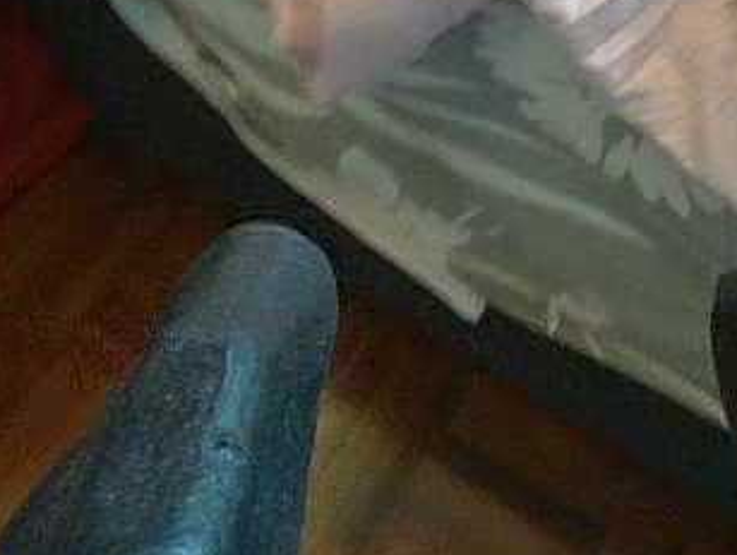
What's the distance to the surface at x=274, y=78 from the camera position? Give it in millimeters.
roughly 431 millimeters
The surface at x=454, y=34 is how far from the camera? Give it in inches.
roughly 13.2 inches
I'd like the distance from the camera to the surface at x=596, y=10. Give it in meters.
roughly 0.267 meters
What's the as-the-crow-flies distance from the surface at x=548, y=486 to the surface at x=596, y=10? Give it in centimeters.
roughly 43.5 centimeters
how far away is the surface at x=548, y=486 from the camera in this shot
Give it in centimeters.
roughly 64.2 centimeters
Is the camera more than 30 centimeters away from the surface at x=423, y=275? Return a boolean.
true
